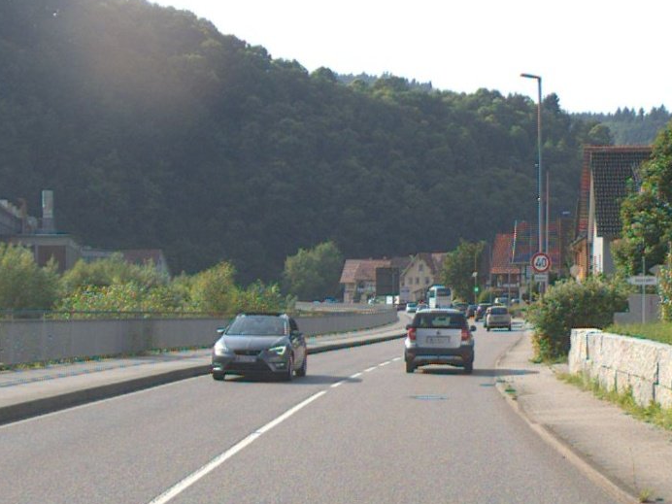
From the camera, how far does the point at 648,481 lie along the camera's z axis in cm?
1366

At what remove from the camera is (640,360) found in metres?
24.5

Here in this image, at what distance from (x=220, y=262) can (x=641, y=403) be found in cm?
3739

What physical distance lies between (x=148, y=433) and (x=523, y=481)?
21.7 feet

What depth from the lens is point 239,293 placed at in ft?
208

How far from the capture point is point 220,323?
185 ft

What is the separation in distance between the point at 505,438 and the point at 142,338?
1036 inches

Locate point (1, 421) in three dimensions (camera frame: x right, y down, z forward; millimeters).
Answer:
(-4615, 2235, 21787)

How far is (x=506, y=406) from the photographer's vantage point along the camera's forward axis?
26.6 meters

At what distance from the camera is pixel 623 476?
14.3m

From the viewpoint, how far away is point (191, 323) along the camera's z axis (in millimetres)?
51737

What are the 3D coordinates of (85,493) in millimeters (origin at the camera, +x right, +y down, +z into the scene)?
(-2125, 1960, 13368)

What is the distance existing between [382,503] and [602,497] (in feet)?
6.47

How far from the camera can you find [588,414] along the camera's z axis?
23.6 m

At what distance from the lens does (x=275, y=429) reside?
2073 cm

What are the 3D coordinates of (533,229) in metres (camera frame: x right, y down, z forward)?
(5.86, -0.64, 46.26)
